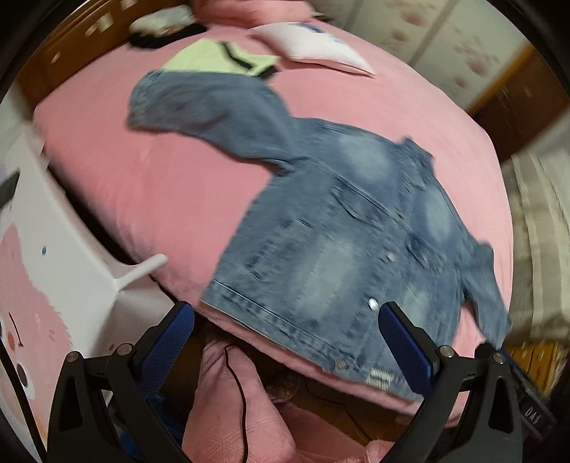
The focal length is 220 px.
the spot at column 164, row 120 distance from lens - 36.8cm
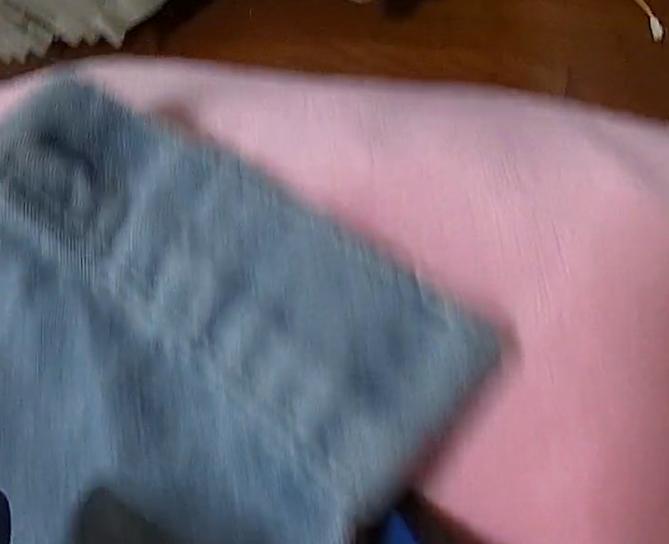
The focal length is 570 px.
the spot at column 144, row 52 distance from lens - 94.3cm
